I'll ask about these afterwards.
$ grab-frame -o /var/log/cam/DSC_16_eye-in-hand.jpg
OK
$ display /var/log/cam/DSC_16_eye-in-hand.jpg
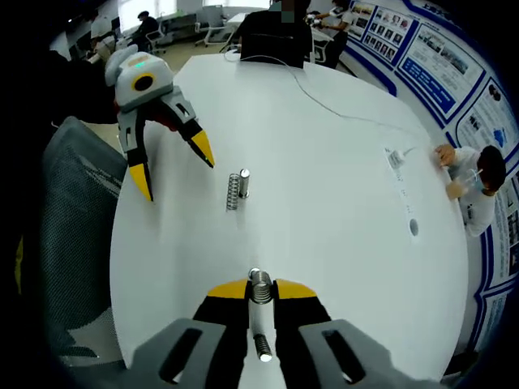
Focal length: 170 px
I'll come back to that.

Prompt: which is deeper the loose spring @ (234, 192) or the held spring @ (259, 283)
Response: The loose spring, by depth.

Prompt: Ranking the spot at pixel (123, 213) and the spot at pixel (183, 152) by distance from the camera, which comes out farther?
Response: I think the spot at pixel (183, 152).

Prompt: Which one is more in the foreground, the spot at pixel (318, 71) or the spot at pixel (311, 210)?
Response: That would be the spot at pixel (311, 210).

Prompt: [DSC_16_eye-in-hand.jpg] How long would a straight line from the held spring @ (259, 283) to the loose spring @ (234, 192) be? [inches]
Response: About 6 inches apart.

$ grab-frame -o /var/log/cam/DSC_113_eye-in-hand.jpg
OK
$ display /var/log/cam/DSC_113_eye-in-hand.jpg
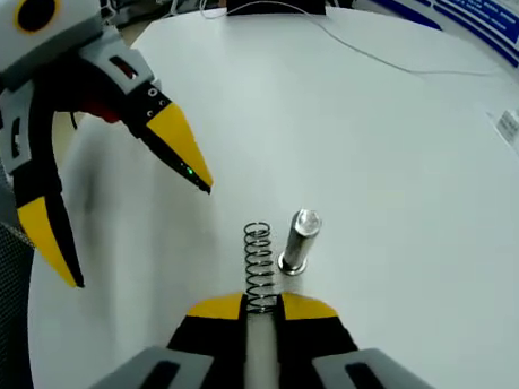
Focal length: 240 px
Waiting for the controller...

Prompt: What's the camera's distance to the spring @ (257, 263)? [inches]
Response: That's 5 inches.

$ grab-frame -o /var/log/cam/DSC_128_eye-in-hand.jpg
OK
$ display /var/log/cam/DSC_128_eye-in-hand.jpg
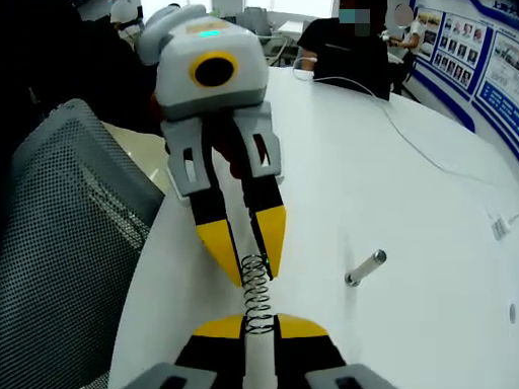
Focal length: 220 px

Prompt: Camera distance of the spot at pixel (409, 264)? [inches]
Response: About 8 inches.

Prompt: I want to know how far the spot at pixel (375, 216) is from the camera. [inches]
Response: Its depth is about 9 inches.

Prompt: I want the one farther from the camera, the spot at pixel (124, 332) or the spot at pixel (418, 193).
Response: The spot at pixel (418, 193) lies farther out.

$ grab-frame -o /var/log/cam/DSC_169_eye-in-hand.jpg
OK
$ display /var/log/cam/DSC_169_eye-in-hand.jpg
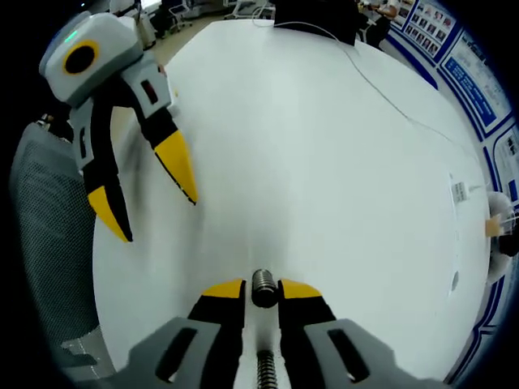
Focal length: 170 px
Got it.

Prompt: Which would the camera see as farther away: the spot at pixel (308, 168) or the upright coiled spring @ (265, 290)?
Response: The spot at pixel (308, 168) is further away.

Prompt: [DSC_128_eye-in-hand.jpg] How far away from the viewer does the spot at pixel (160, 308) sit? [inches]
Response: Close to 6 inches.

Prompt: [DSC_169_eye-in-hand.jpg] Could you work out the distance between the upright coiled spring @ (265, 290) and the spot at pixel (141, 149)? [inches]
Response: Estimated: 8 inches.

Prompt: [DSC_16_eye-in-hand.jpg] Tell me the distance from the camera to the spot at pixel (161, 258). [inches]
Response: About 8 inches.

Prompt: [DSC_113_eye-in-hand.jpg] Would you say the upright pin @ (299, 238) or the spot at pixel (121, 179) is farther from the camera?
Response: The spot at pixel (121, 179) sits farther back.

